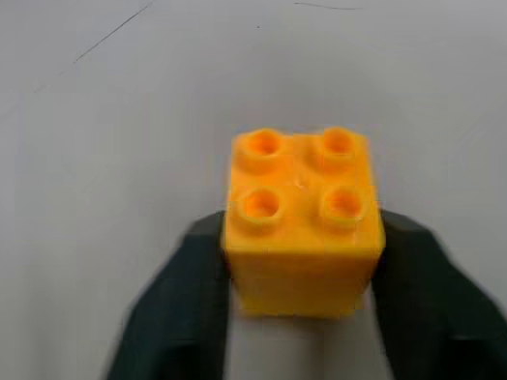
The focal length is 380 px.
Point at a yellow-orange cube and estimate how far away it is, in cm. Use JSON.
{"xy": [304, 240], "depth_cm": 7.6}
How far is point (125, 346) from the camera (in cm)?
6.1
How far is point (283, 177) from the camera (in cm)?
8.4
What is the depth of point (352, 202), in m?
0.08
